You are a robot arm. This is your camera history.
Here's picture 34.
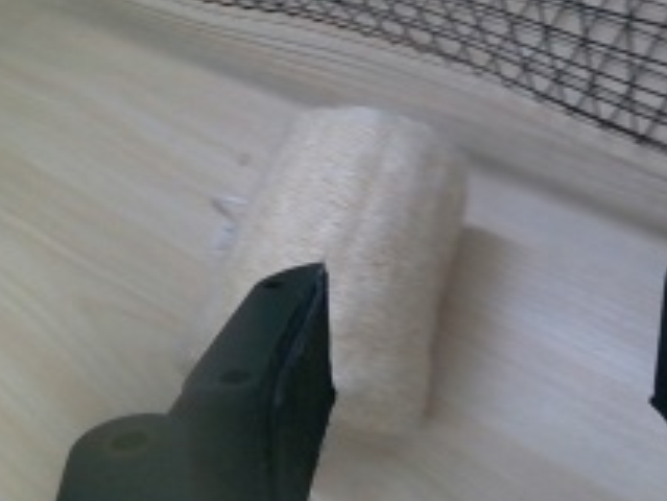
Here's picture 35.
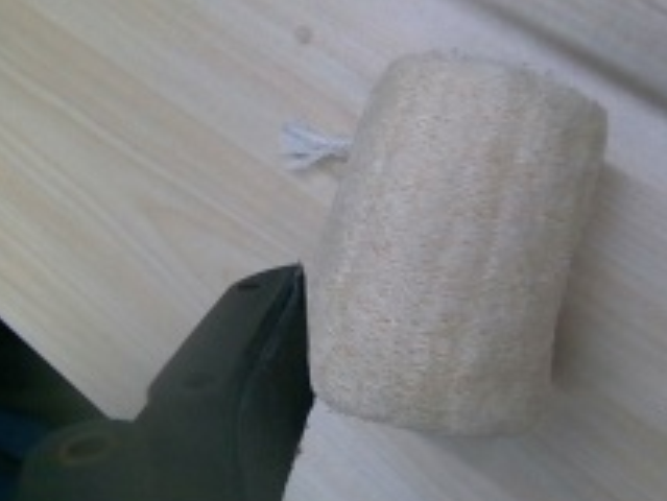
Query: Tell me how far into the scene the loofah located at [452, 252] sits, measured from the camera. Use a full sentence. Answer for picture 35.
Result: The loofah located at [452, 252] sits 13.9 centimeters from the camera.
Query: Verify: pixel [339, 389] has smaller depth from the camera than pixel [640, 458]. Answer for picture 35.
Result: Yes
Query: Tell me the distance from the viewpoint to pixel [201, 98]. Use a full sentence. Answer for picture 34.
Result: The scene depth at pixel [201, 98] is 30.2 centimeters.
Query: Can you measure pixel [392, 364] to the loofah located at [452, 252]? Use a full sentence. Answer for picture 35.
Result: The real-world distance between pixel [392, 364] and the loofah located at [452, 252] is approximately 2.6 centimeters.
